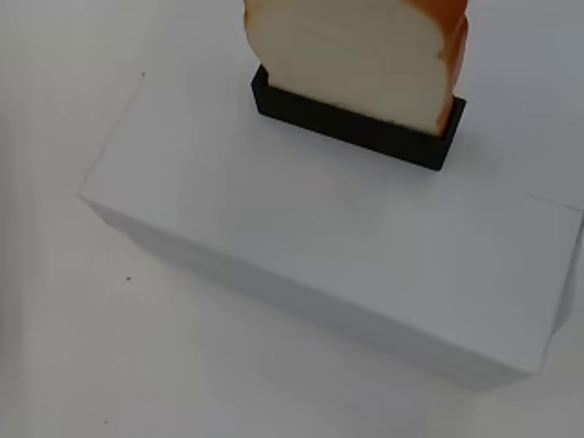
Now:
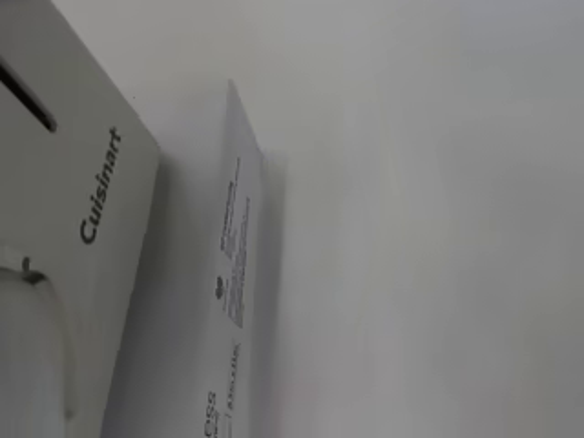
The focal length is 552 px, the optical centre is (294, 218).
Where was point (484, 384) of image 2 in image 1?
[89, 217]
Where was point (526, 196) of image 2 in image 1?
[104, 124]
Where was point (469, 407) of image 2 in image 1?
[83, 229]
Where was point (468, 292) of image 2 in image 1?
[79, 178]
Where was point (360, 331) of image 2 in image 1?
[29, 211]
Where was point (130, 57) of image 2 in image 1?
out of view
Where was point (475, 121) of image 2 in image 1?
[77, 87]
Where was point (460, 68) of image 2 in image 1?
[67, 56]
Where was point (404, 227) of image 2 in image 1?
[46, 154]
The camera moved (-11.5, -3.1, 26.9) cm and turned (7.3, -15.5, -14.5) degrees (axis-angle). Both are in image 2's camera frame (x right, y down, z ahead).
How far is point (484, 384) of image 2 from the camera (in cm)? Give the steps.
Match in image 1: (89, 217)
Lens distortion: small
Corrected for the turn = (89, 217) rotated by (-7.3, 15.5, 14.5) degrees = (243, 255)
Shift in x = 243 - 484 = -241 px
Pixels from centre = 243 - 294 = -51 px
Depth = (focal length * move right - pixels from centre * move ahead) / shift = (552 * (-11.5) - (-51) * 26.9) / (-241) = (-6348 - (-1371.9)) / (-241) = -4976.1 / (-241) = 20.6 cm
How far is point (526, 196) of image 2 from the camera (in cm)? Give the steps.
Match in image 1: (104, 124)
Lens distortion: small
Corrected for the turn = (104, 124) rotated by (-7.3, 15.5, 14.5) degrees = (279, 174)
Shift in x = 279 - 526 = -247 px
Pixels from centre = 279 - 294 = -15 px
Depth = (focal length * move right - pixels from centre * move ahead) / shift = (552 * (-11.5) - (-15) * 26.9) / (-247) = (-6348 - (-403.5)) / (-247) = -5944.5 / (-247) = 24.1 cm
